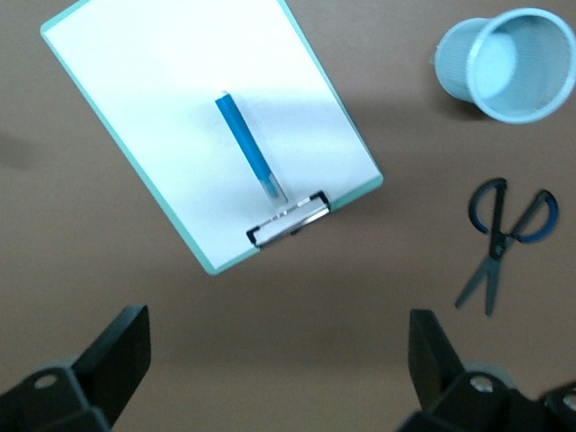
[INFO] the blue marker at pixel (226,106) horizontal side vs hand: Left.
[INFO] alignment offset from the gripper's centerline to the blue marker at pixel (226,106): 7.0 cm to the left, 8.0 cm up.
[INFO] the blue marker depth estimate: 43.3 cm.
